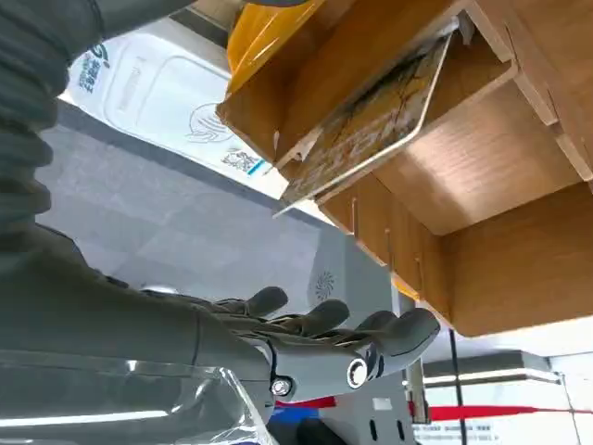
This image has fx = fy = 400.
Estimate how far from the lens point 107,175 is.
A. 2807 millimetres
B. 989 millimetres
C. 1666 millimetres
C.
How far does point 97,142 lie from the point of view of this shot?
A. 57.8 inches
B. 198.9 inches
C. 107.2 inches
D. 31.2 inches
A.
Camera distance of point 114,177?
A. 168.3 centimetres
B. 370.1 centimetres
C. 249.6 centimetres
A.
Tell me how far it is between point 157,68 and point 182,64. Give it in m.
0.013 metres
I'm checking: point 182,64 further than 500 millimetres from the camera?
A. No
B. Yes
A.
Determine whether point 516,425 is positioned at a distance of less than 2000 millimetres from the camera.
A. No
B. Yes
A.
